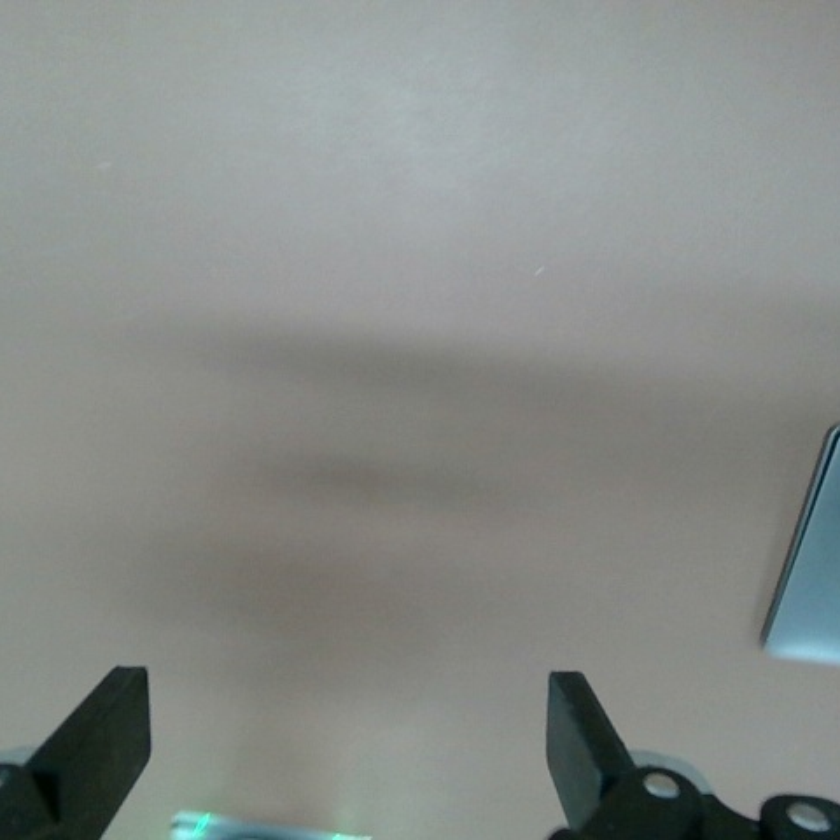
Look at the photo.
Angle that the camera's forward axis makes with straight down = 16°
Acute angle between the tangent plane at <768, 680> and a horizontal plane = 0°
